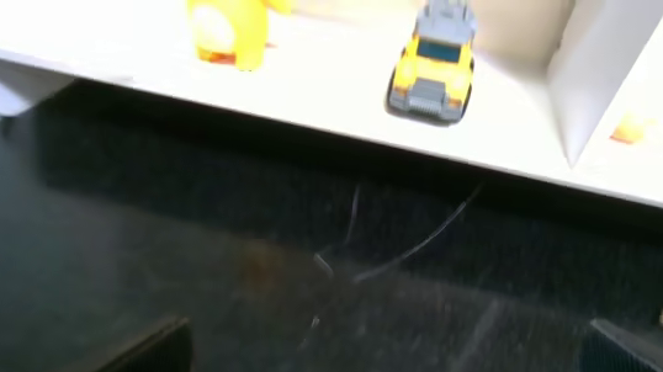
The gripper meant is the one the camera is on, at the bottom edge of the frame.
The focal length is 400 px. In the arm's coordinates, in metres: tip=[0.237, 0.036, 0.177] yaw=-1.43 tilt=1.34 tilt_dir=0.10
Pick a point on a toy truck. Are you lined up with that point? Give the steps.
Toy truck: pixel (434, 72)
Where the gripper would land if lowered vertically: below the image
Offset right in the image ≈ 0.040 m
Offset up in the image ≈ 0.245 m
Image right, in the arm's axes = (cos(yaw), sin(yaw)) = (cos(-1.43), sin(-1.43)) = (0.140, -0.990)
Image up, in the arm's axes = (-sin(yaw), cos(yaw)) = (0.990, 0.140)
Move = offset right × image right + offset up × image up = 0.040 × (0.140, -0.990) + 0.245 × (0.990, 0.140) = (0.248, -0.005) m
Goal = tip + move = (0.237, 0.036) + (0.248, -0.005) = (0.485, 0.031) m
Distance to move = √(0.248² + (-0.005)²) = 0.248 m
Lined up (within 0.02 m)? 0.248 ≥ 0.02, so no
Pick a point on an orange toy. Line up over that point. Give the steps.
Orange toy: pixel (228, 20)
Where the gripper would land if lowered vertically: below the image
Offset right in the image ≈ -0.122 m
Offset up in the image ≈ 0.286 m
Image right, in the arm's axes = (cos(yaw), sin(yaw)) = (cos(-1.43), sin(-1.43)) = (0.140, -0.990)
Image up, in the arm's axes = (-sin(yaw), cos(yaw)) = (0.990, 0.140)
Move = offset right × image right + offset up × image up = -0.122 × (0.140, -0.990) + 0.286 × (0.990, 0.140) = (0.266, 0.161) m
Goal = tip + move = (0.237, 0.036) + (0.266, 0.161) = (0.503, 0.197) m
Distance to move = √(0.266² + 0.161²) = 0.311 m
Lined up to begin with (within 0.02 m)? 0.311 ≥ 0.02, so no
